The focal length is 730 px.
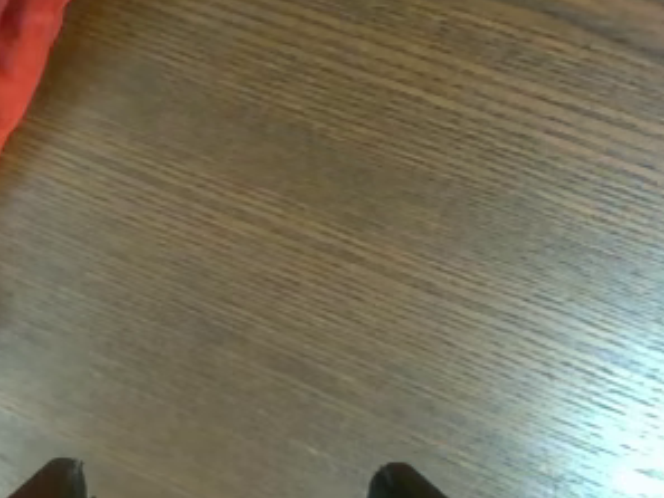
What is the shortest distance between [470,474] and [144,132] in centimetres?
12.9

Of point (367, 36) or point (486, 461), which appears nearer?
point (367, 36)

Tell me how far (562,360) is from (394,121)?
2.87 inches

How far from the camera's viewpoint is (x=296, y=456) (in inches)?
8.64

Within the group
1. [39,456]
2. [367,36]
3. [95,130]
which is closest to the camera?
[367,36]

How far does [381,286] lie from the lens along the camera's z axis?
0.190 m

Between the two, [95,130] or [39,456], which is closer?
[95,130]

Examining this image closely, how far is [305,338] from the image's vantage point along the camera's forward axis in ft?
0.659

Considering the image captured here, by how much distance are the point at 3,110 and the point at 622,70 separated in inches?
5.64

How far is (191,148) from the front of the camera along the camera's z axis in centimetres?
18.3

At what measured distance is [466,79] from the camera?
16.5cm

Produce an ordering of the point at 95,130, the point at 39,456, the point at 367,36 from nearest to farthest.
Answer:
the point at 367,36 → the point at 95,130 → the point at 39,456

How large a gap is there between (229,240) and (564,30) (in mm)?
93

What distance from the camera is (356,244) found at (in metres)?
0.186

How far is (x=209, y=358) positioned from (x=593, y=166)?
0.113 m

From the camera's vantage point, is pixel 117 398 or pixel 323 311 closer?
pixel 323 311

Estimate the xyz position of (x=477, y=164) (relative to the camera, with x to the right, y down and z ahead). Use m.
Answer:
(0.033, -0.020, 0.172)

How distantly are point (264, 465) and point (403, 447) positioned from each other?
0.044 metres

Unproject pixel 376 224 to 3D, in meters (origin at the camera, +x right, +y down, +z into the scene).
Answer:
(0.010, -0.006, 0.183)

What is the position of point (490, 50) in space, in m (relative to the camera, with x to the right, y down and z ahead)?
(0.033, -0.043, 0.161)

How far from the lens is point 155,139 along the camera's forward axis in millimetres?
184

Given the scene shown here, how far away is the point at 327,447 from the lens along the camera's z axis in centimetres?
21.5

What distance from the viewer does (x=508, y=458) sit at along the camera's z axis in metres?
0.205
